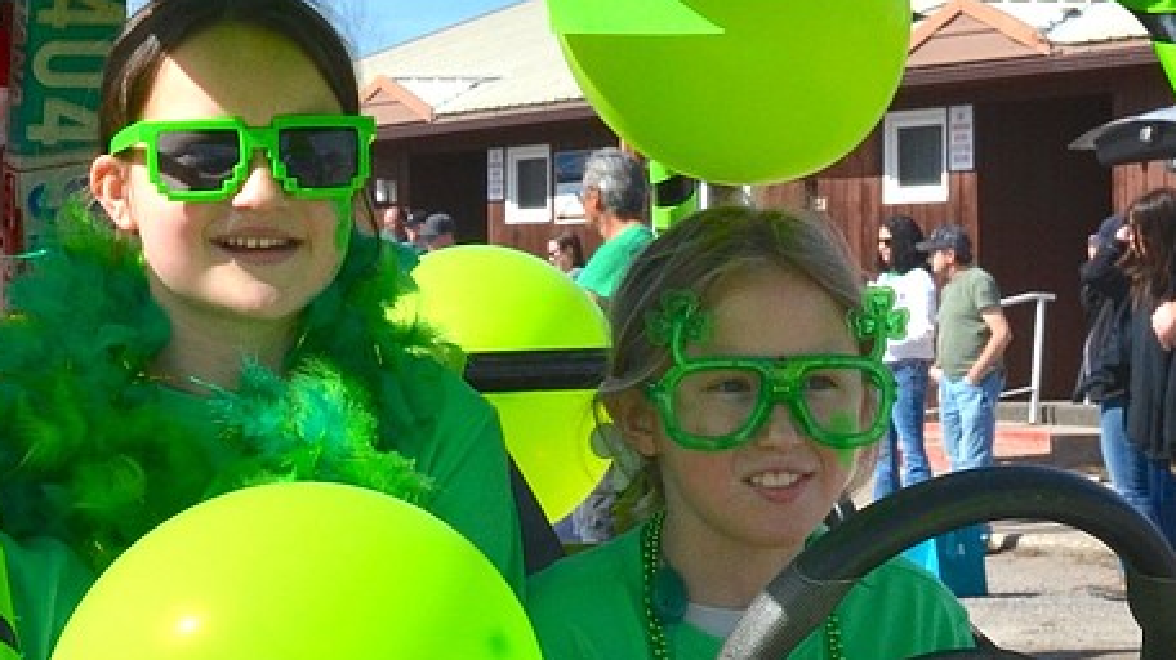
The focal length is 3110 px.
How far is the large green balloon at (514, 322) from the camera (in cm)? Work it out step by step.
Edge pixels: (435, 249), (585, 498)
Actual size ≈ 39.2 cm
Size in pixels = √((585 − 435)² + (498 − 249)²) = 291 px
Distance = focal length × actual size / size in pixels = 3110 × 39.2 / 291 = 418.9 cm
